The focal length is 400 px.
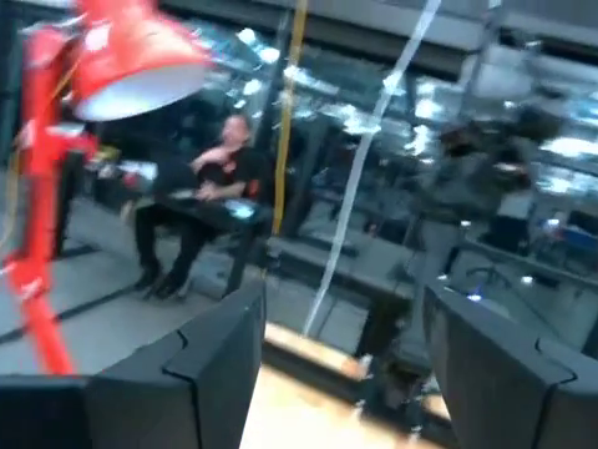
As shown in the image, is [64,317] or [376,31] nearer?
[64,317]

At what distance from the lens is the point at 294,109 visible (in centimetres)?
359.1

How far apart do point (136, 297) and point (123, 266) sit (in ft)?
1.609

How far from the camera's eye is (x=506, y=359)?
0.067 meters

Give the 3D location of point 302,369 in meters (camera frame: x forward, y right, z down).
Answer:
(0.810, 0.007, 0.293)

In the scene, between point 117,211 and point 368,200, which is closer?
point 368,200

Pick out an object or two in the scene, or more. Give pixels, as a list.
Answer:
- seated person [214, 187]

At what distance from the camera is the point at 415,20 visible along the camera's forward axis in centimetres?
323.0

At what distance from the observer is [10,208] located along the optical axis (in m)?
3.543

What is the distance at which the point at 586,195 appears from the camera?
129.86 inches

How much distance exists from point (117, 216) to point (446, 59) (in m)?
3.430

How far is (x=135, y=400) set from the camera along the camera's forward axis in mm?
42

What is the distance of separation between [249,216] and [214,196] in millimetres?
363

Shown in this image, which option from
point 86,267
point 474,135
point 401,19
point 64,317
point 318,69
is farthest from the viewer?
point 318,69

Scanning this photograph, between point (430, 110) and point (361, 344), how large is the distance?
9.183 feet

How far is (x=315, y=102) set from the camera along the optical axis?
11.629ft

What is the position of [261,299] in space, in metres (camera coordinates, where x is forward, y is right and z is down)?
(0.095, -0.009, 0.018)

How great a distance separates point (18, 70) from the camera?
13.500 ft
